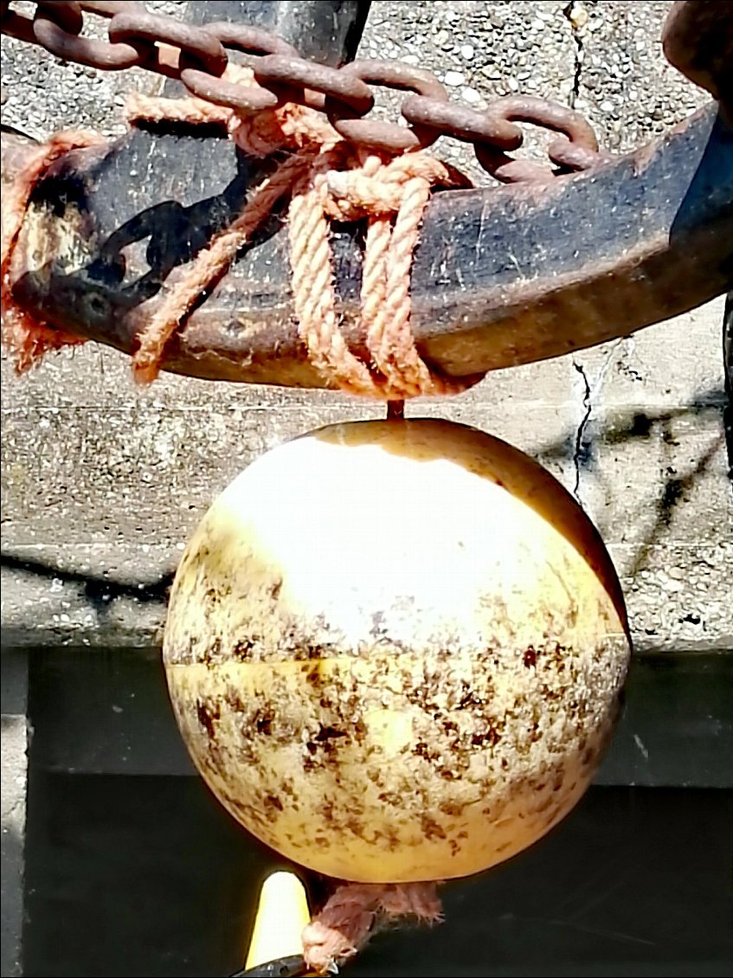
Operator: Looking at the picture, what's the actual width of the yellow plastic cone located at (x=279, y=919)?
1: 0.02 meters 2: 0.03 meters 3: 0.06 meters
Robot: 2
Operator: Estimate how far from the lens the yellow plastic cone located at (x=279, y=919) is.
1: 0.83 meters 2: 0.32 meters 3: 1.33 meters 4: 0.52 meters
Robot: 3
Operator: I'd like to know the width of the yellow buoy ball located at (x=398, y=651).
1: 0.57 meters 2: 0.28 meters
Robot: 2
